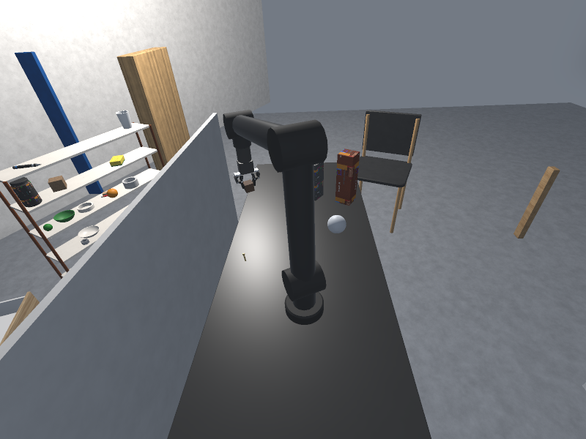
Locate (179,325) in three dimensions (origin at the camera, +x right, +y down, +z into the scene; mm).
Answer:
(-389, 367, 997)

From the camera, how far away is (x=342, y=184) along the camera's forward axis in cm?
116.2

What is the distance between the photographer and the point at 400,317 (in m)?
1.745

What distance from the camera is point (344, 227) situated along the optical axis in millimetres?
1026

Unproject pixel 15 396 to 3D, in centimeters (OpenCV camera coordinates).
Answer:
(-42.4, 27.1, 44.4)

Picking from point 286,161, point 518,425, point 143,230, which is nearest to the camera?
point 286,161

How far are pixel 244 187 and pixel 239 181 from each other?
0.033 meters

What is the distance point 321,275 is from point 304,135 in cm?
35.0

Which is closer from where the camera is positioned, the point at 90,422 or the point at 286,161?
the point at 286,161

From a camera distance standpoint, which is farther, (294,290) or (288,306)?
(288,306)

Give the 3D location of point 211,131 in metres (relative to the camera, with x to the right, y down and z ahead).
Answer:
(-0.378, -0.408, 1.341)

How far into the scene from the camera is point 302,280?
68.7 centimetres

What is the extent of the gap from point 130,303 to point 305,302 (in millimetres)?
440

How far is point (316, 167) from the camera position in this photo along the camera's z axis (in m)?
1.157

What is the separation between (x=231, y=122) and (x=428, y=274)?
5.682 feet

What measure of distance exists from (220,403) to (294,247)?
1.194 ft

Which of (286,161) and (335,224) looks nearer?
(286,161)

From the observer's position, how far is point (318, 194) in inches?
48.86

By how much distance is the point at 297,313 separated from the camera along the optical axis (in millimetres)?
744

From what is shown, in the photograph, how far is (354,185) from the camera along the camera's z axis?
1173mm

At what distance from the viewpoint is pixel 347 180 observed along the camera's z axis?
1.138 m

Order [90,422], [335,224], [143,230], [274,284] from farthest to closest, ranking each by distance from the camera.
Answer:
[335,224]
[274,284]
[143,230]
[90,422]

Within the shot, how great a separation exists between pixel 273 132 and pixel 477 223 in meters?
2.522
